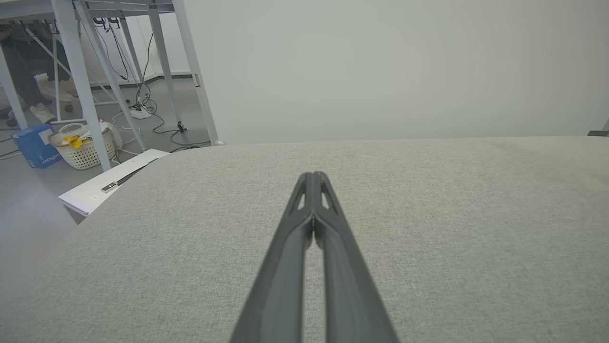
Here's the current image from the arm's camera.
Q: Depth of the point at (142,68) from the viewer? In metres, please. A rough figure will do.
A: Looks like 2.48 metres.
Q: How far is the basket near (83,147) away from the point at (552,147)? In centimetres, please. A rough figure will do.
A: Roughly 162 centimetres.
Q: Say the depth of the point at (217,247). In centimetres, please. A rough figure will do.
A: Somewhere near 25 centimetres.
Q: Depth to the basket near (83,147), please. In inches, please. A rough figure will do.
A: Close to 42 inches.
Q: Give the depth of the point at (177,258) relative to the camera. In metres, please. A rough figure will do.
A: I'd estimate 0.24 metres.
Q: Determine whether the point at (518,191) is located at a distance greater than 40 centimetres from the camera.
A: No
